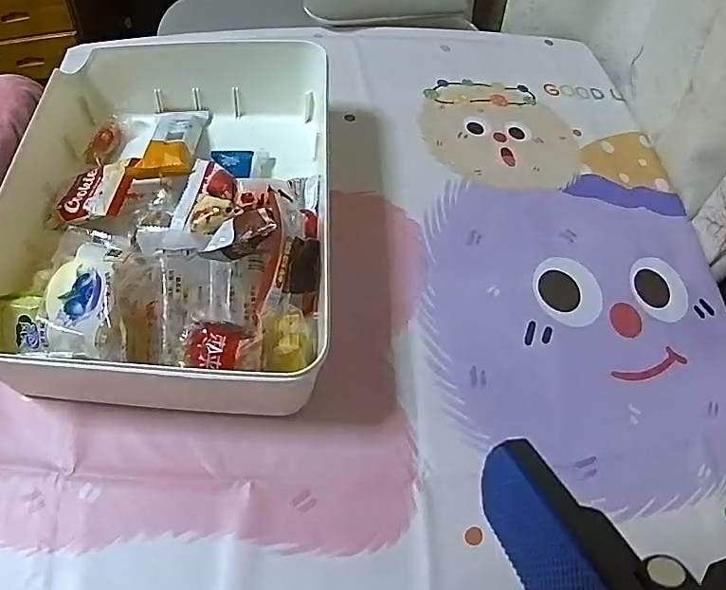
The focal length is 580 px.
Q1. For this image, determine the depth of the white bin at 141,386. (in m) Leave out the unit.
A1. 0.336

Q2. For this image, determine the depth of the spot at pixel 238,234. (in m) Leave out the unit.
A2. 0.355

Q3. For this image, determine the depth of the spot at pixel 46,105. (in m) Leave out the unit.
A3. 0.431

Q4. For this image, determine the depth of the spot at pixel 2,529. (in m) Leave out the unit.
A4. 0.326

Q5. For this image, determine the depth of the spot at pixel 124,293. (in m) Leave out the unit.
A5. 0.345

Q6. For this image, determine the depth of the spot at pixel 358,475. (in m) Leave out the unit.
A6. 0.384

